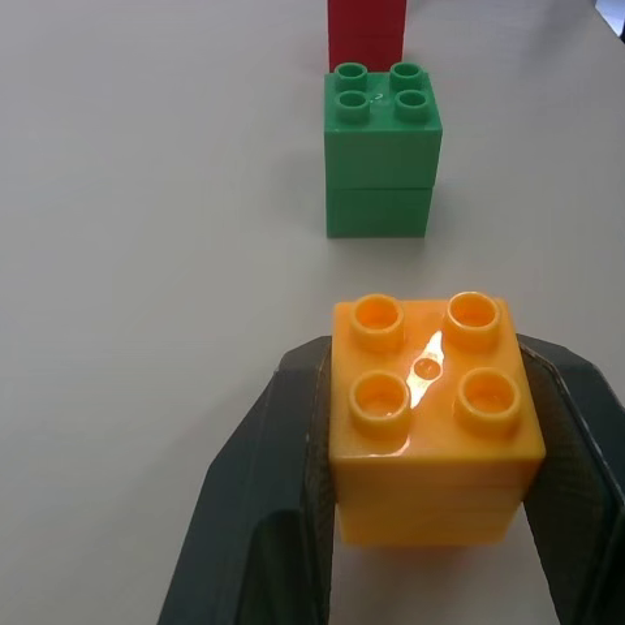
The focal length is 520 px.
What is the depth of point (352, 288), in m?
0.14
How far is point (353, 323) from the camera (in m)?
0.09
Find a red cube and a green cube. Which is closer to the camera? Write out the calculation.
Red cube: at (367, 29), depth ≈ 20.4 cm
Green cube: at (380, 150), depth ≈ 14.0 cm
Comparison: 14.0 < 20.4
Closer to the camera: green cube
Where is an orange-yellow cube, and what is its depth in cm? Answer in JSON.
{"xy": [430, 417], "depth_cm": 7.6}
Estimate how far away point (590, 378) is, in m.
0.07
